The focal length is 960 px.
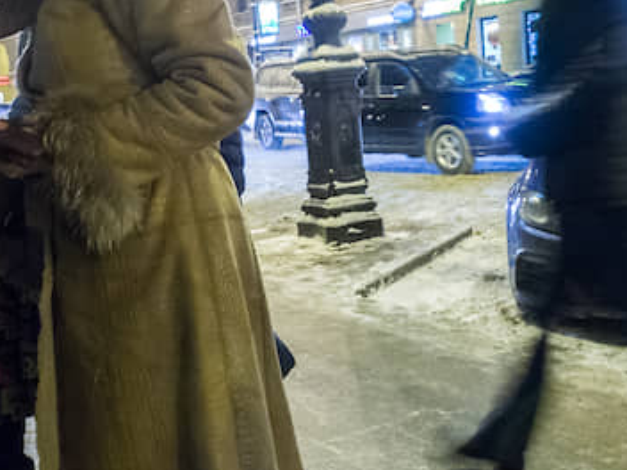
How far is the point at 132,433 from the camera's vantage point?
184 cm

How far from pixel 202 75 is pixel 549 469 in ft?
8.11

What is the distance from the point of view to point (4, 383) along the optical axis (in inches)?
83.1

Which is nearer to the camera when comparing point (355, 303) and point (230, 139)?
point (230, 139)

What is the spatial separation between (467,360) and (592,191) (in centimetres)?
190

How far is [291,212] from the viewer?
1059cm

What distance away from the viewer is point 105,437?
1.85 metres

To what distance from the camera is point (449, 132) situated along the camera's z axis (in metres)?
13.2

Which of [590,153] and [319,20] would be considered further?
[319,20]

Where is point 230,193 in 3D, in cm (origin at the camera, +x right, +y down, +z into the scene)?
(-17, -8, 191)

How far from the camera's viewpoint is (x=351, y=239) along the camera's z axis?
8385 mm

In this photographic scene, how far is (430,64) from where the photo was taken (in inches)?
557

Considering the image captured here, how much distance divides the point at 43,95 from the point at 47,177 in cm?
18

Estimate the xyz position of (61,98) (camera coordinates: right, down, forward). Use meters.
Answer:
(-0.47, -0.26, 1.76)

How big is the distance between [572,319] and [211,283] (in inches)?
157

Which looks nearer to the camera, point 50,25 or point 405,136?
point 50,25

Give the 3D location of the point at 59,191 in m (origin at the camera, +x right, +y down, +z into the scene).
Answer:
(-0.47, -0.08, 1.73)

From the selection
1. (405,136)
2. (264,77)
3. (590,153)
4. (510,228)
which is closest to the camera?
(590,153)

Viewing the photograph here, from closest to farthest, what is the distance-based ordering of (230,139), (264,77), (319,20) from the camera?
1. (230,139)
2. (319,20)
3. (264,77)

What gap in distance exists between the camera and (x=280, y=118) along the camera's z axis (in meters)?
18.5

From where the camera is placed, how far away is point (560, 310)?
3574 mm

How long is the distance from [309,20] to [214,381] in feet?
23.0

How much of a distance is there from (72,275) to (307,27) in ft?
22.8
